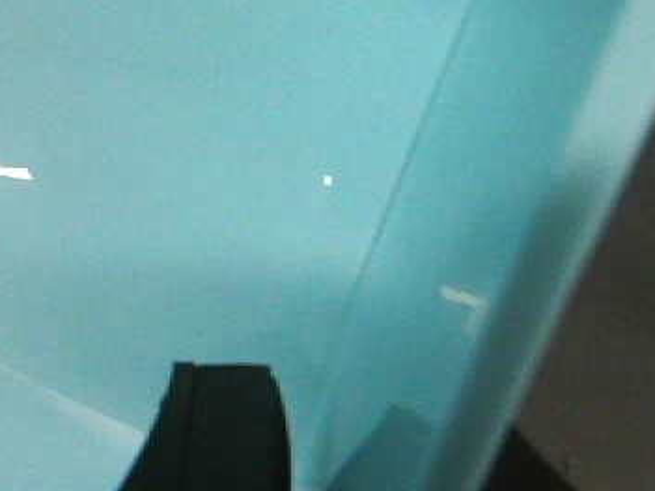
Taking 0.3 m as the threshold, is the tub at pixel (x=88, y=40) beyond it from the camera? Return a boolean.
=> false
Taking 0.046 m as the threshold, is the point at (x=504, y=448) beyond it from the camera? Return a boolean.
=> true
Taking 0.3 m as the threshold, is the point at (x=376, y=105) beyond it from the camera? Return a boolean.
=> false
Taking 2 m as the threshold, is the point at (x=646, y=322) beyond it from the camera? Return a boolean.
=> false
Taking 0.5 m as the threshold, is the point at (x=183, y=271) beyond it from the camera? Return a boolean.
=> false
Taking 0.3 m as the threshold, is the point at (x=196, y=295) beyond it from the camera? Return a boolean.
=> false
